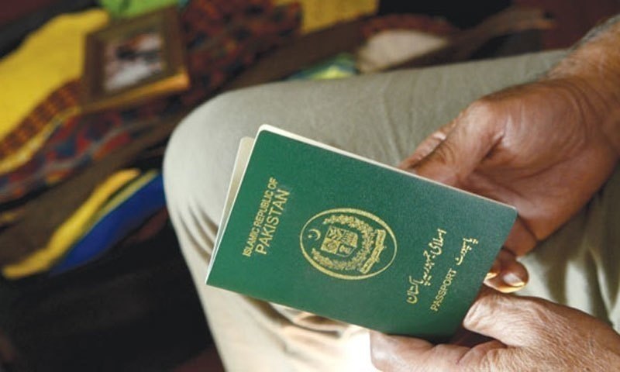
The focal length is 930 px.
The breadth of the passport cover at pixel (353,237) is about 75 millimeters.
Based on the photo, the length of the passport cover at pixel (353,237) is estimated at 125 millimeters.
The camera is separated from the passport cover at pixel (353,237) by 426 millimeters.
